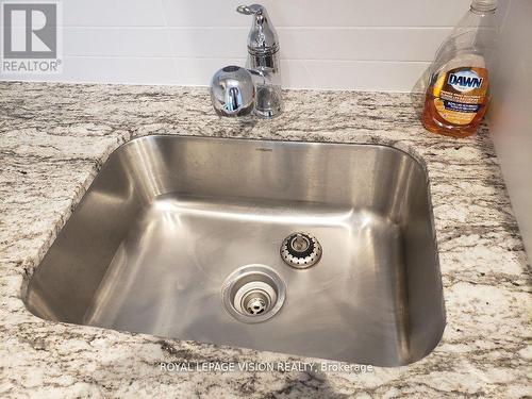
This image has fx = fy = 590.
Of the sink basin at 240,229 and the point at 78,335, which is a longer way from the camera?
the sink basin at 240,229
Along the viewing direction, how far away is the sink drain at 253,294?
1003 mm
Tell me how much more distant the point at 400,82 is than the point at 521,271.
257 mm
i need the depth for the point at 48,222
892 mm
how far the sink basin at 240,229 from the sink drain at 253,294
135 mm
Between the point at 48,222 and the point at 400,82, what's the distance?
628 mm
